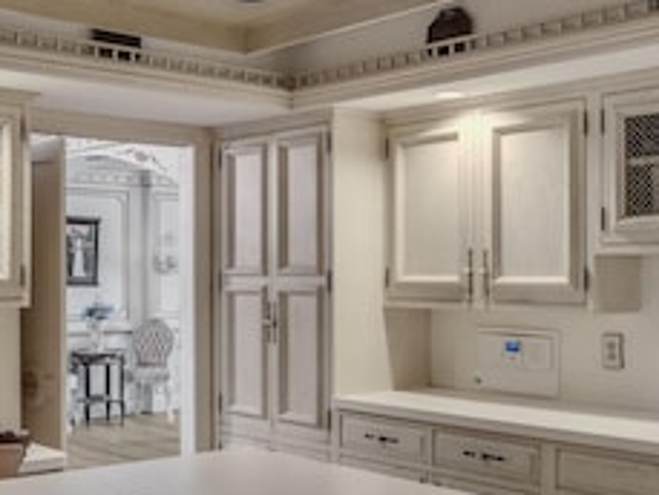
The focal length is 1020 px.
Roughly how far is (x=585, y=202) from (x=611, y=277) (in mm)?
295

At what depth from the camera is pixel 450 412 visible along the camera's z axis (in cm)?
384

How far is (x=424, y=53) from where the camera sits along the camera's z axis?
3.86m

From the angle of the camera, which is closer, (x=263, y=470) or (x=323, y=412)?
(x=263, y=470)

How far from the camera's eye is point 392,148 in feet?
14.7

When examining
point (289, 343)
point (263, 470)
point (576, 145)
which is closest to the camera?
point (263, 470)

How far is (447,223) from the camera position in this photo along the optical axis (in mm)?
4260

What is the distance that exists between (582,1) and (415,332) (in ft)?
5.58

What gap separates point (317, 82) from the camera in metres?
4.30

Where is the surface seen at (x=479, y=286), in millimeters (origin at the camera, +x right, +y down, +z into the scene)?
(600, 156, 4098)

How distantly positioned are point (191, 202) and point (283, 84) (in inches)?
35.8

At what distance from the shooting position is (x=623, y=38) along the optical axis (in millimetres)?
3252

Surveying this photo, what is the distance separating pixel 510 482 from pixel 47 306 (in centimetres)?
220

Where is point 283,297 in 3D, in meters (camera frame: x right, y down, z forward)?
(-0.21, 0.23, 4.60)

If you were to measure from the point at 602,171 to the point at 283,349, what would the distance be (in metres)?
1.68

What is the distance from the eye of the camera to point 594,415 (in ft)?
12.4

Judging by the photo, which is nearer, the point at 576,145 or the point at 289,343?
the point at 576,145

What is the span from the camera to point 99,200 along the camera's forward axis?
35.8 ft

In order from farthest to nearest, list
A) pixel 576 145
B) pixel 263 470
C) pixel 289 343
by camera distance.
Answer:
pixel 289 343
pixel 576 145
pixel 263 470

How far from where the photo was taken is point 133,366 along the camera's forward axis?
10.1 metres

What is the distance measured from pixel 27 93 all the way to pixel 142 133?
85cm

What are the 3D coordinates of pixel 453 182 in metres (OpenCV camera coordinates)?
(0.51, -0.27, 4.24)
